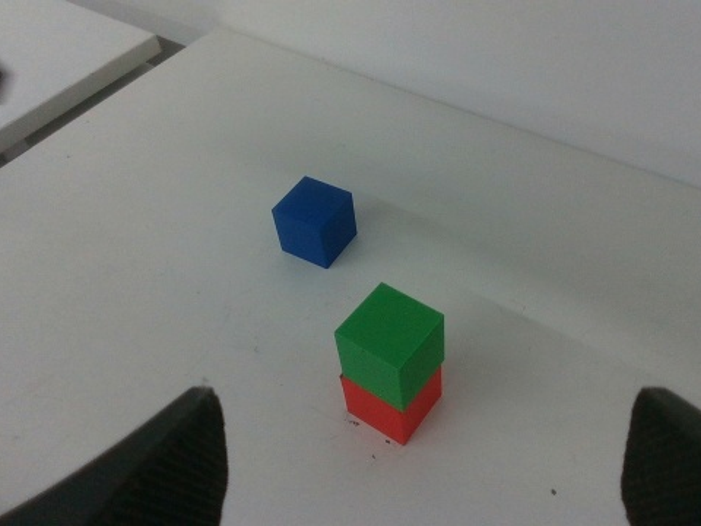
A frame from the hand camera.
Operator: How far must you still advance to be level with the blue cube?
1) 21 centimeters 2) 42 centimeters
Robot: 2
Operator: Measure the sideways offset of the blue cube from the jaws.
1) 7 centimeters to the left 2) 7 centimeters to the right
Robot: 1
